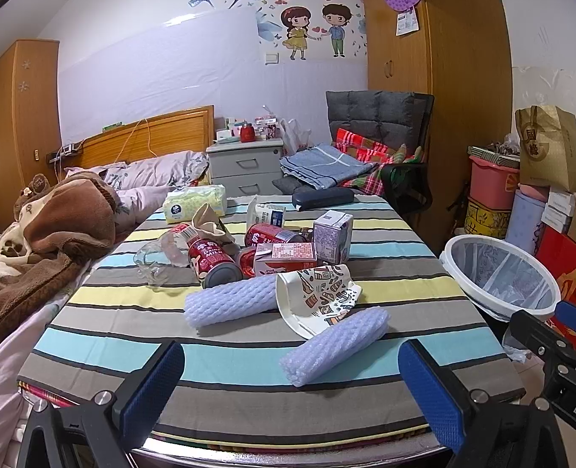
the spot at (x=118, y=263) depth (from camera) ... 39.1 centimetres.
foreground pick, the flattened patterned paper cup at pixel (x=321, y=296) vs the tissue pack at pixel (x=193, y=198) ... The flattened patterned paper cup.
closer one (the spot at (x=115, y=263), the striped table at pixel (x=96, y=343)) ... The striped table at pixel (x=96, y=343).
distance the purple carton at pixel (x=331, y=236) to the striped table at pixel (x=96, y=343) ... 31.8 centimetres.
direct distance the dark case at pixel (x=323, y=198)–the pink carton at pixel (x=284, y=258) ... 31.5 centimetres.
